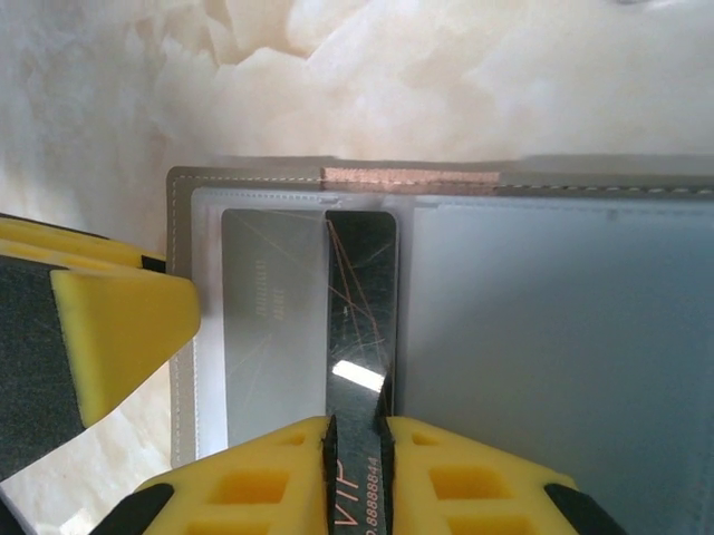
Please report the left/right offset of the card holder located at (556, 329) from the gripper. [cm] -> 3.4 right
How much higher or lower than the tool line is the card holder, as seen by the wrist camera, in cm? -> 3.1 up
